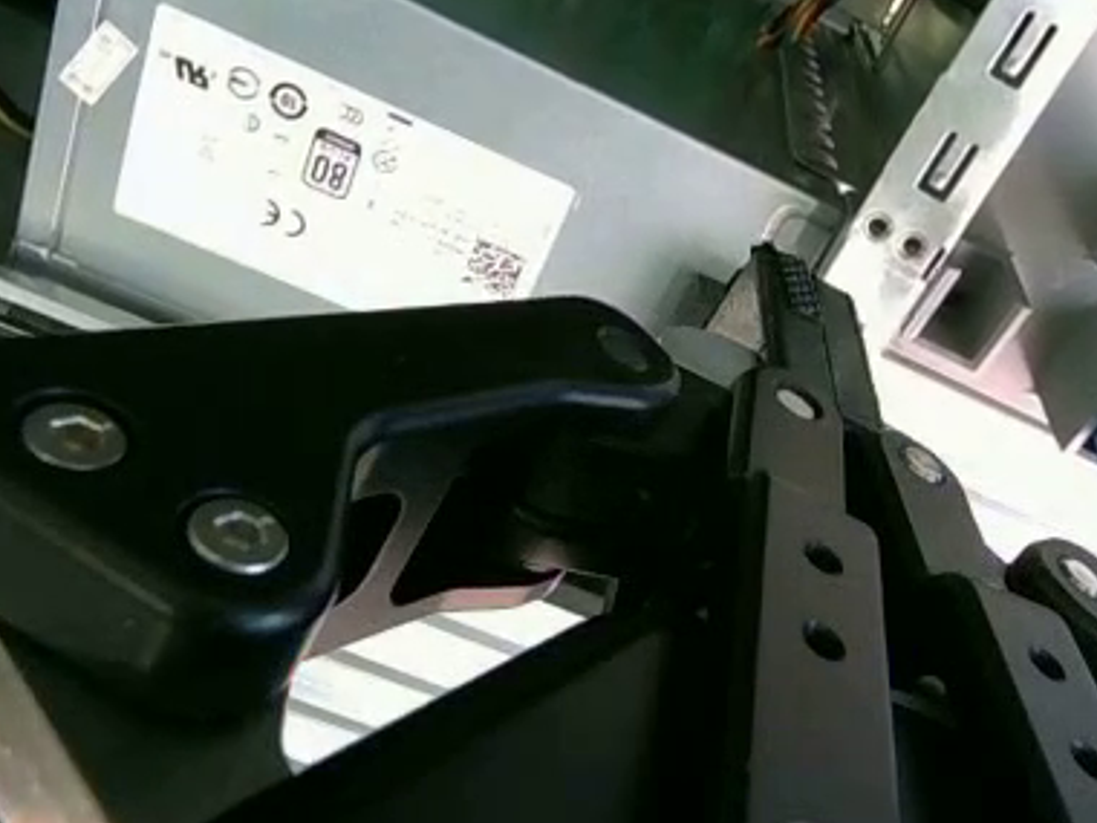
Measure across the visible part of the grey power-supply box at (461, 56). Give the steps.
Real size ≈ 14.9 cm
Opposite edges: (54, 54), (776, 59)
Size in pixels = √((776 − 54)² + (59 − 54)²) = 722 px
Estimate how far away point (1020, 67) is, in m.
0.18
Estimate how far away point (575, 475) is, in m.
0.11
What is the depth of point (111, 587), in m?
0.07
